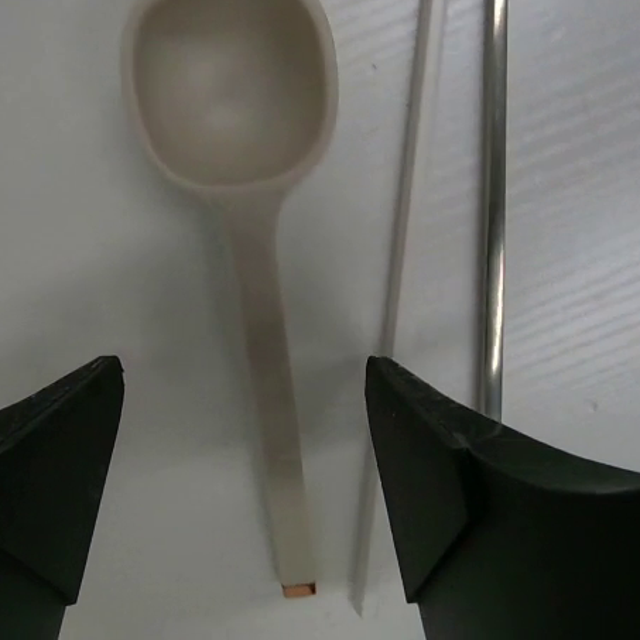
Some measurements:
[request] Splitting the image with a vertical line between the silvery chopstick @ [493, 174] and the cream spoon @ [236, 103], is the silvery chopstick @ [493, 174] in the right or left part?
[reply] right
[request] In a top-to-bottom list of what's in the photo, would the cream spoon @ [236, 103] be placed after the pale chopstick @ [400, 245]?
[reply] no
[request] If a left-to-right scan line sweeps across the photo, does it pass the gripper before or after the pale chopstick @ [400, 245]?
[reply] before
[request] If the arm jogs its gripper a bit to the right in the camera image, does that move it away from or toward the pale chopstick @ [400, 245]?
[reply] toward
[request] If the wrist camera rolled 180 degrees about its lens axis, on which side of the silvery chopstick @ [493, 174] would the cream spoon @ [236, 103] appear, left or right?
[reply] right
